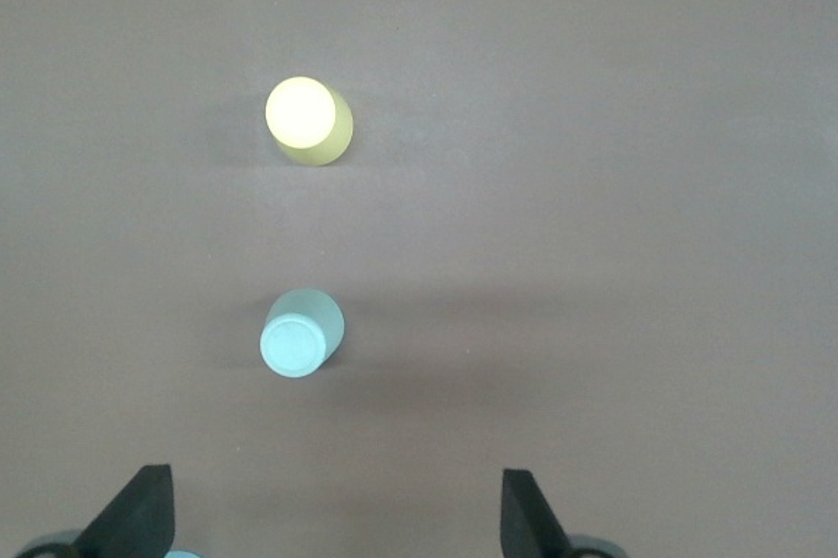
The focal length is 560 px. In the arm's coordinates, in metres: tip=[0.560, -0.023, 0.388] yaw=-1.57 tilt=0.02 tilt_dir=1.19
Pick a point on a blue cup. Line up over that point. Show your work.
Blue cup: pixel (304, 333)
Going straight down, the gripper lands at: (372, 296)
Error right in the picture ≈ -0.057 m
Error up in the picture ≈ -0.020 m
Picture right, in the arm's axes = (cos(yaw), sin(yaw)) = (cos(-1.57), sin(-1.57)) = (0.001, -1.000)
Picture up, in the arm's axes = (-sin(yaw), cos(yaw)) = (1.000, 0.001)
Move = error right × picture right + error up × picture up = -0.057 × (0.001, -1.000) + (-0.020) × (1.000, 0.001) = (-0.020, 0.057) m
Target = tip + move = (0.560, -0.023) + (-0.020, 0.057) = (0.540, 0.034) m
Length of the move = √((-0.020)² + 0.057²) = 0.060 m
Lined up before the move (within 0.02 m)? 0.060 ≥ 0.02, so no
